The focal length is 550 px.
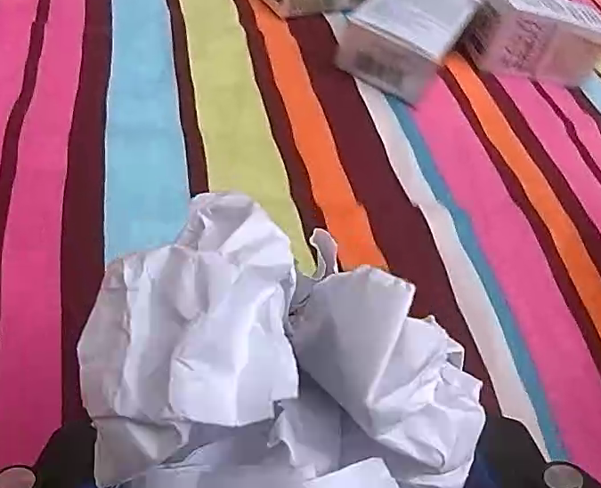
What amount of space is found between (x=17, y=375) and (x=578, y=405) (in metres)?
0.180

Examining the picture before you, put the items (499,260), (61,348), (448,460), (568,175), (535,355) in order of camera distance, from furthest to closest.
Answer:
(568,175)
(499,260)
(535,355)
(61,348)
(448,460)

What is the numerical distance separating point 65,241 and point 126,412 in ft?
0.351

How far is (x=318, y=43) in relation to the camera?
26.6 centimetres

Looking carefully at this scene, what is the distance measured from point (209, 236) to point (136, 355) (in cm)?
2.4

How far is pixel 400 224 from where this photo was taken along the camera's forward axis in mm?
200

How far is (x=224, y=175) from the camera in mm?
198

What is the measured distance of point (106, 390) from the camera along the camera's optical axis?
79 millimetres

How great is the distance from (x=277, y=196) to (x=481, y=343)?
8.8 cm

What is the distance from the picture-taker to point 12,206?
17.1cm

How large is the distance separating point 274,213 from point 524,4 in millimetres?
182

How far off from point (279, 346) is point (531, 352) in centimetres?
12.7

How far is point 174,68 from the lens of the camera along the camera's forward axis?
23.1 centimetres

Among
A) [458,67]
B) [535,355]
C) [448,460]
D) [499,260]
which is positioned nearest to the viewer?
[448,460]

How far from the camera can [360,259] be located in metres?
0.186

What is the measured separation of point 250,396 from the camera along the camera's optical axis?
0.251ft

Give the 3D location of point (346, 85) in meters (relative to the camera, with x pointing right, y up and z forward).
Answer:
(0.022, 0.074, 0.248)

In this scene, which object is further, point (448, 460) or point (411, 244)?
point (411, 244)

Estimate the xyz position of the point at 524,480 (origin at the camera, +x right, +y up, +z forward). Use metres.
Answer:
(0.036, -0.038, 0.077)

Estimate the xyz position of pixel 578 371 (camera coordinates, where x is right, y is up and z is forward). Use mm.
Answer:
(100, -46, 175)

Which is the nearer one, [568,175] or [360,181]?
[360,181]

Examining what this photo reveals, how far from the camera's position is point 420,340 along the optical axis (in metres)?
0.082

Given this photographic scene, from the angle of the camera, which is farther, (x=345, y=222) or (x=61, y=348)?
(x=345, y=222)
